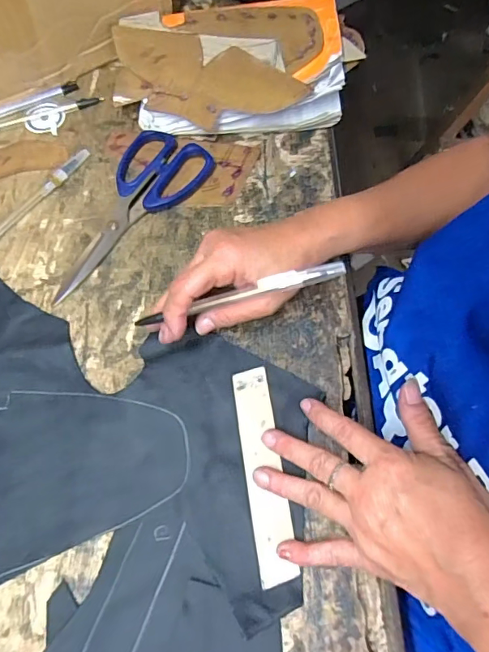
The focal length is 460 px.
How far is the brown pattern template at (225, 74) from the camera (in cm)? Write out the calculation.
Edge pixels: (119, 65), (323, 48)
Actual size across the line of sight ≈ 19.6 cm
Apparent size = √((323 − 119)² + (65 − 48)²) = 205 px
Distance = focal length × actual size ÷ apparent size = 460 × 19.6 ÷ 205 = 44.0 cm
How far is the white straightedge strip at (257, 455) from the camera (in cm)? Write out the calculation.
Edge pixels: (250, 369), (281, 585)
Actual size across the line of sight ≈ 14.9 cm
Apparent size = √((281 − 250)² + (585 − 369)²) = 218 px
Distance = focal length × actual size ÷ apparent size = 460 × 14.9 ÷ 218 = 31.4 cm
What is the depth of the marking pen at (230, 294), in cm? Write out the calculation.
Edge pixels: (135, 322), (347, 265)
Actual size across the line of sight ≈ 15.1 cm
Apparent size = √((347 − 135)² + (322 − 265)²) = 220 px
Distance = focal length × actual size ÷ apparent size = 460 × 15.1 ÷ 220 = 31.6 cm
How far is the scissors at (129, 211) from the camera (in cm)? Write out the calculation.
Edge pixels: (55, 298), (215, 167)
Actual size across the line of sight ≈ 18.5 cm
Apparent size = √((215 − 55)² + (298 − 167)²) = 207 px
Distance = focal length × actual size ÷ apparent size = 460 × 18.5 ÷ 207 = 41.1 cm
